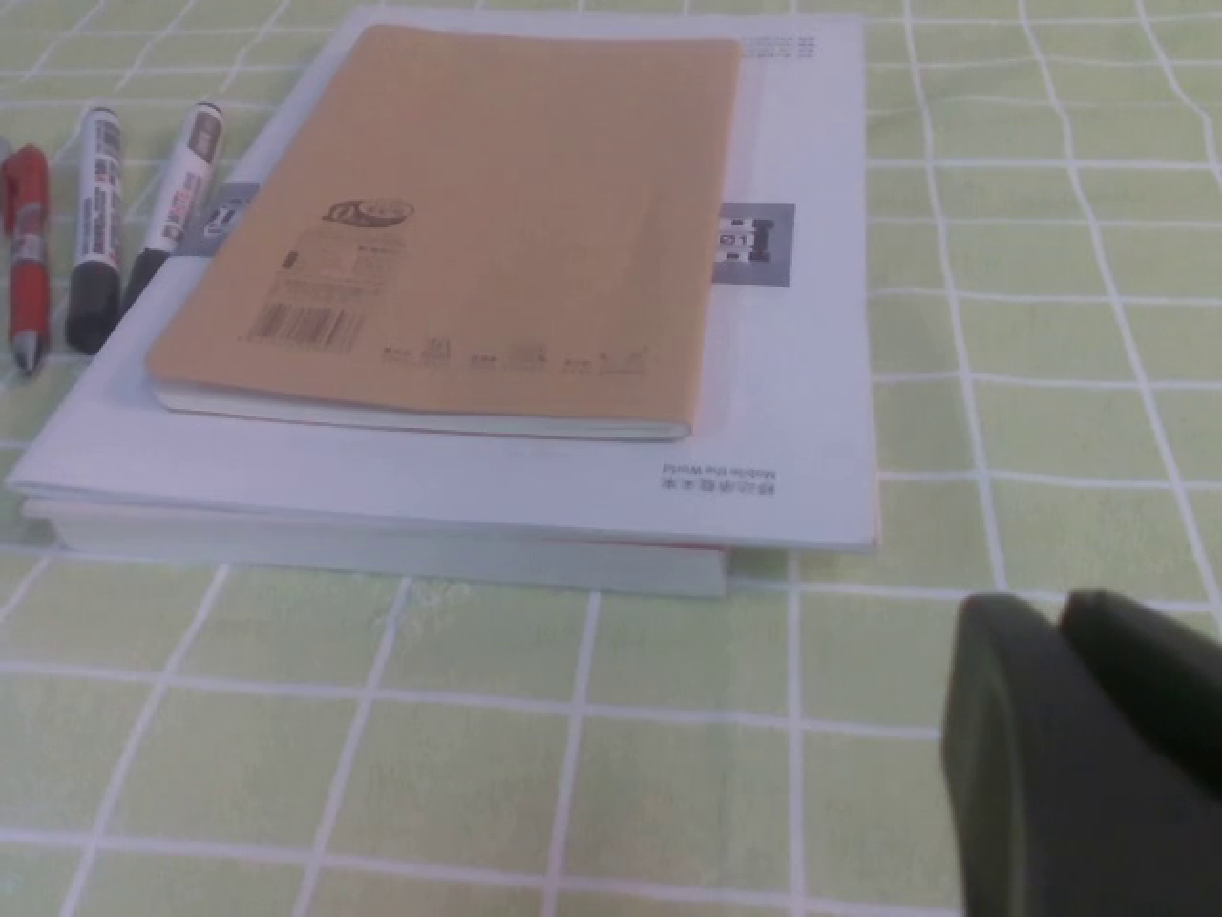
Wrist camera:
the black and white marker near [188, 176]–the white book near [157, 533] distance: 6.9 inches
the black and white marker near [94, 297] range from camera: 14.5 inches
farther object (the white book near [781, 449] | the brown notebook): the brown notebook
